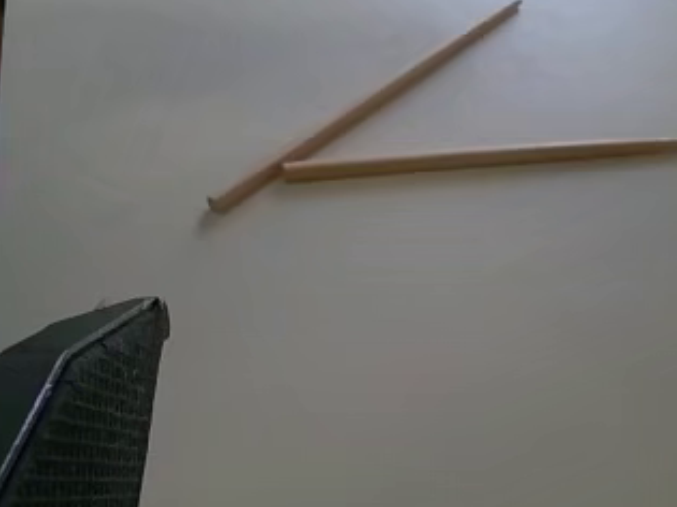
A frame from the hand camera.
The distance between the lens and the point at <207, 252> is 35.6 centimeters.
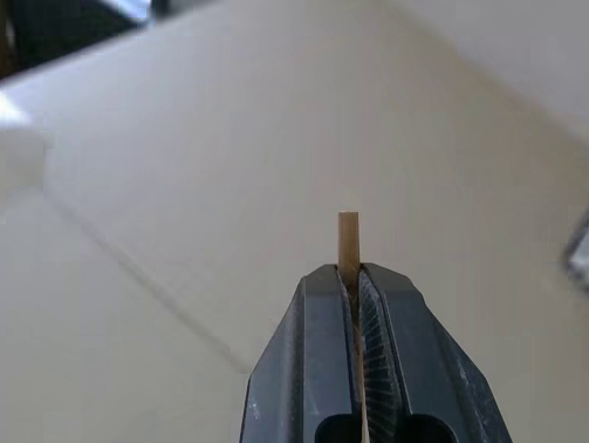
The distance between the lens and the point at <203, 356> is 21.4 centimeters.
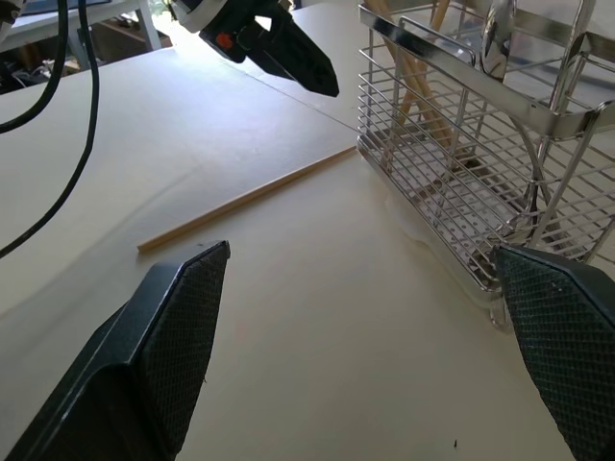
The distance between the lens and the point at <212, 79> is 57.8 centimeters.
